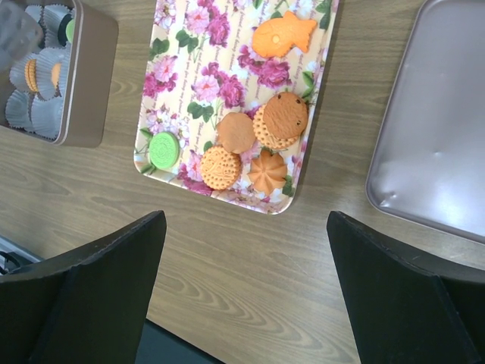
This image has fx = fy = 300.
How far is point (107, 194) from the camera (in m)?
0.42
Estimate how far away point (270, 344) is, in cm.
31.8
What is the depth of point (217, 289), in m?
0.34
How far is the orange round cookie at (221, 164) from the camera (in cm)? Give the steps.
True size ≈ 4.3 cm
Opposite edges: (209, 186), (229, 152)
Apparent size = √((229 - 209)² + (186 - 152)²) = 39 px
Depth = focal length · true size / apparent size = 300 · 4.3 / 39 = 33.1 cm
